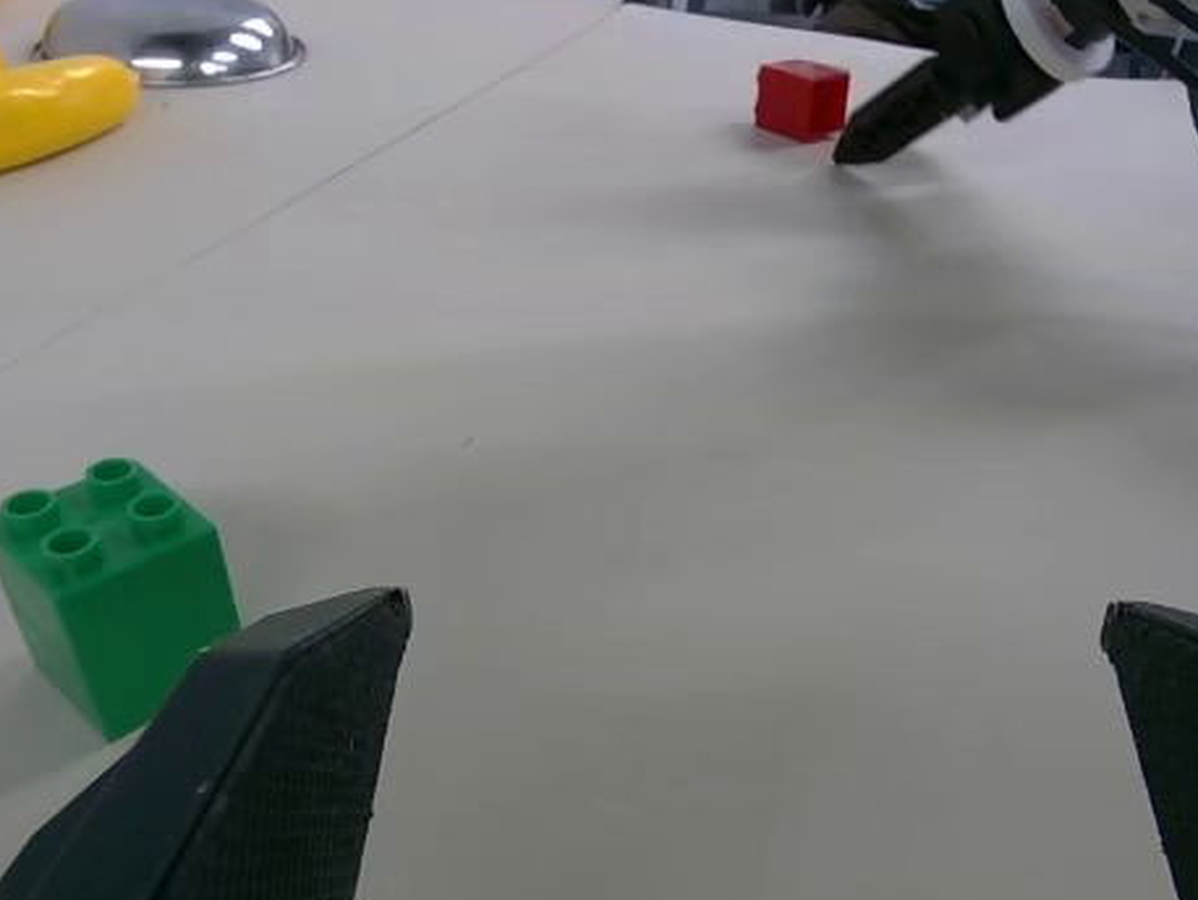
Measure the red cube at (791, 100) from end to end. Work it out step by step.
Actual span: about 4.7 cm
Edge pixels: (757, 100), (846, 100)
Span in pixels = 846 - 757 = 89 px
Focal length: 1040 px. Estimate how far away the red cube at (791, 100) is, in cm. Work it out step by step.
Distance = focal length * actual span / span in pixels = 1040 * 4.7 / 89 = 54.9 cm
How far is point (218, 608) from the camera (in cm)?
20.9
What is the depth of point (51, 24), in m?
0.573
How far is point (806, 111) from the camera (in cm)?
53.5
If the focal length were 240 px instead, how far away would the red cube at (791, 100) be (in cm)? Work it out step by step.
Distance = focal length * actual span / span in pixels = 240 * 4.7 / 89 = 12.7 cm
